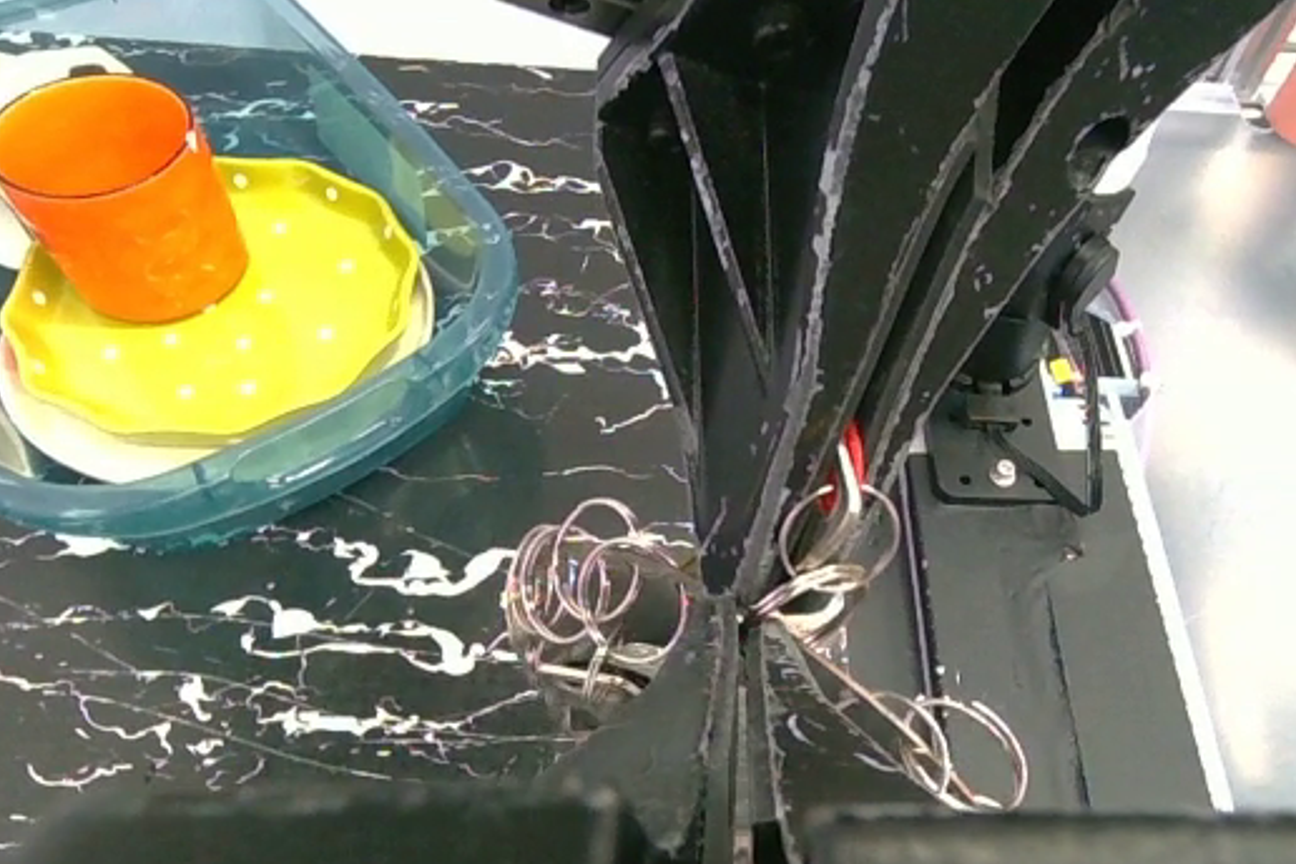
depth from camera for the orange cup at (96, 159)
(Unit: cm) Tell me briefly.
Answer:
The orange cup at (96, 159) lies at roughly 46.5 cm from the camera.
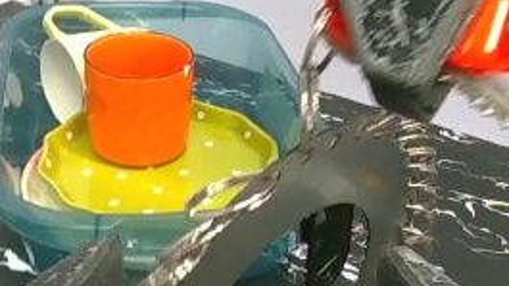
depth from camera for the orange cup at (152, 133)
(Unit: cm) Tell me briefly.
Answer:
The orange cup at (152, 133) lies at roughly 59.6 cm from the camera.
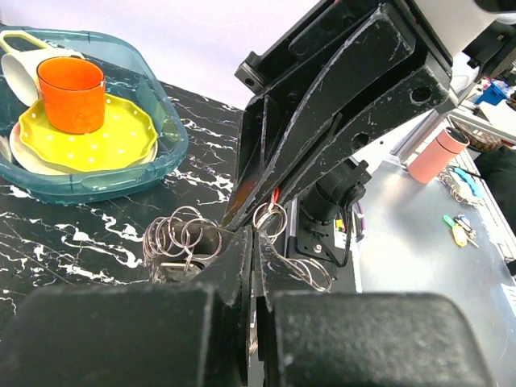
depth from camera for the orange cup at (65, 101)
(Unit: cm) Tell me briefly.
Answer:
The orange cup at (65, 101) lies at roughly 44.6 cm from the camera.
